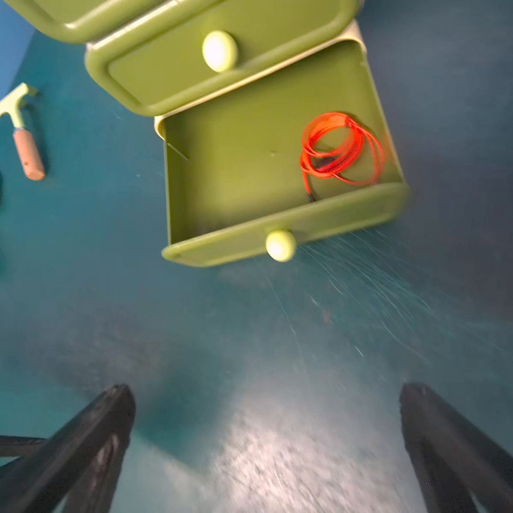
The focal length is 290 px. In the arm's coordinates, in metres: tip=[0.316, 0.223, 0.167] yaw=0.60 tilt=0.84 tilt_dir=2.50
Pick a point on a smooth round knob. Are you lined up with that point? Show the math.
Smooth round knob: at (218, 43)
Spot straight below the gripper: (325, 372)
Offset right in the image ~ -0.041 m
Offset up in the image ~ 0.202 m
Image right, in the arm's axes = (cos(yaw), sin(yaw)) = (cos(0.60), sin(0.60)) = (0.825, 0.565)
Image up, in the arm's axes = (-sin(yaw), cos(yaw)) = (-0.565, 0.825)
Move = offset right * image right + offset up * image up = -0.041 * (0.825, 0.565) + 0.202 * (-0.565, 0.825) = (-0.148, 0.143) m
New position = tip + move = (0.316, 0.223) + (-0.148, 0.143) = (0.168, 0.366) m
Length of the move = sqrt((-0.148)**2 + 0.143**2) = 0.206 m
Lined up (within 0.02 m)? 0.206 >= 0.02, so no
